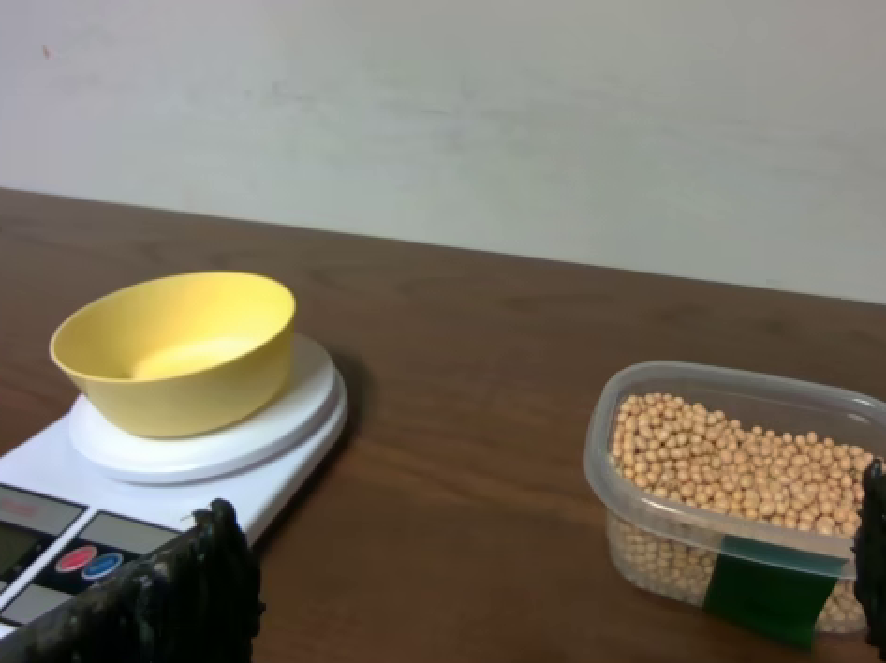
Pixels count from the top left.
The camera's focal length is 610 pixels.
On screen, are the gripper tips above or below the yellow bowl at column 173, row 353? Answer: below
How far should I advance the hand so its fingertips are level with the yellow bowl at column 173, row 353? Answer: around 26.1 centimetres
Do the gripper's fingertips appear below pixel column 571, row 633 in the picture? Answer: no
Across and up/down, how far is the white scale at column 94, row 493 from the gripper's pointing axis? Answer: left by 22.0 centimetres, down by 12.5 centimetres
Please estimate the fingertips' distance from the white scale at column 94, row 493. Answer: around 30.2 centimetres
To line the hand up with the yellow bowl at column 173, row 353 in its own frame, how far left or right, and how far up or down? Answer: left by 22.6 centimetres, down by 9.5 centimetres
